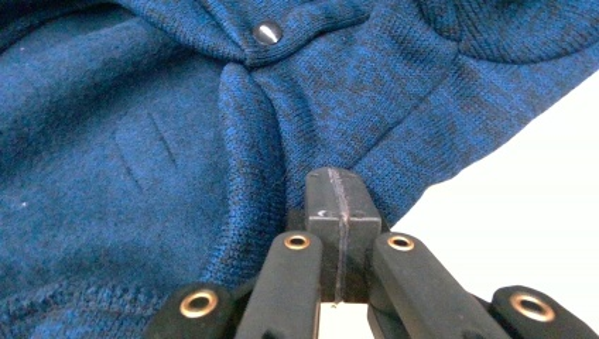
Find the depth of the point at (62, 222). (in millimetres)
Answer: about 101 mm
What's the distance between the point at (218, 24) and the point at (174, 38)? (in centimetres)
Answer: about 2.2 cm
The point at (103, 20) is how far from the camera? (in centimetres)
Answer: about 16.4 cm
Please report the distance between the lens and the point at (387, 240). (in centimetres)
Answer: about 7.1 cm
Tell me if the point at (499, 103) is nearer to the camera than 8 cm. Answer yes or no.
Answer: no
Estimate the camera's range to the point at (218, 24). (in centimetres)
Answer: about 14.6 cm
